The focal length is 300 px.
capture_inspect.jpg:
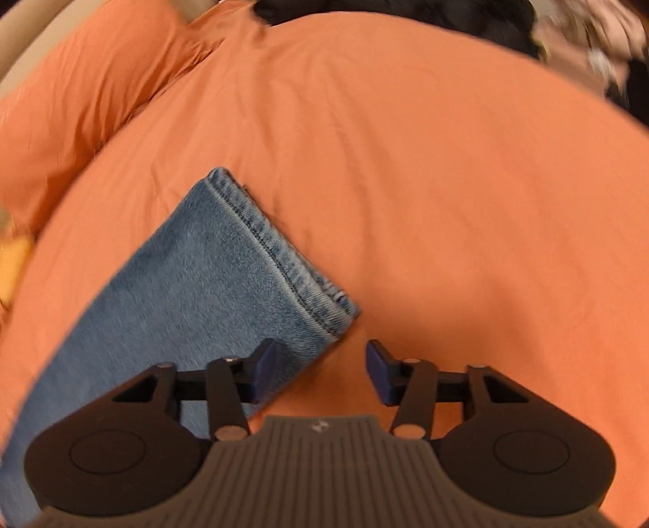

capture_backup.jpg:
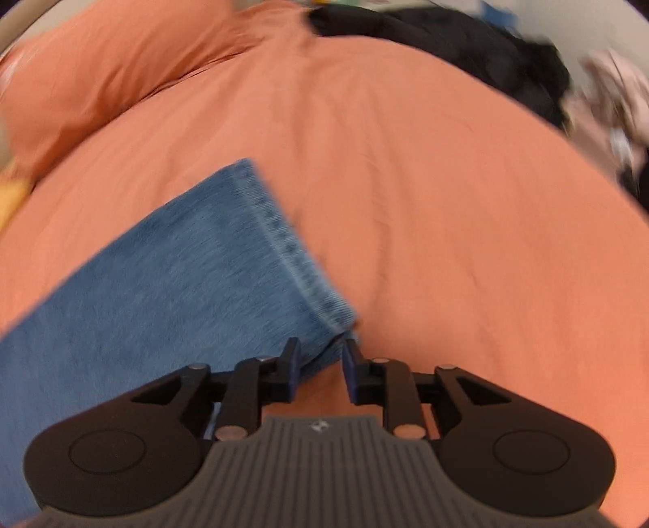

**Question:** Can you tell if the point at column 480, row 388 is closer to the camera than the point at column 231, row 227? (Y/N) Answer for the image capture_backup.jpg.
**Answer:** Y

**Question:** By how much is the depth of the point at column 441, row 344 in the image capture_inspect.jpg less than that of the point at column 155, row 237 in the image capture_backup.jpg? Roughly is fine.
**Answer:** 0.04 meters

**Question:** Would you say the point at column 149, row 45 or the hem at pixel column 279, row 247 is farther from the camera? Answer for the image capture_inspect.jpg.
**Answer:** the point at column 149, row 45

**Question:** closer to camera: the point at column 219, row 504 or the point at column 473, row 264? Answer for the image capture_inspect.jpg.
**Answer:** the point at column 219, row 504

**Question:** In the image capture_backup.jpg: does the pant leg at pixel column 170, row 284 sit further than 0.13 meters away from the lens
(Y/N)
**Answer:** Y

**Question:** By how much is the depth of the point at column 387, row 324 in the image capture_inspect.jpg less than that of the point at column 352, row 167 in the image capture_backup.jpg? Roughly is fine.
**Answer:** 0.06 meters

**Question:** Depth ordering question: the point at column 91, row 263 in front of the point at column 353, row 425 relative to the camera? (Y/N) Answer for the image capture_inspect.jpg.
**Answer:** N

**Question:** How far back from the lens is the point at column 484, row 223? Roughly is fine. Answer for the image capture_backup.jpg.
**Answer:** 0.20 meters

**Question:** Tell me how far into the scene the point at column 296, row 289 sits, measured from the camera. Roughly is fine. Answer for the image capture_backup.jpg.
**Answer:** 0.16 meters

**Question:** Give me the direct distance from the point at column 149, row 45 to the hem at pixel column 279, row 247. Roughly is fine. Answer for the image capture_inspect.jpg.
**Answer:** 0.50 meters

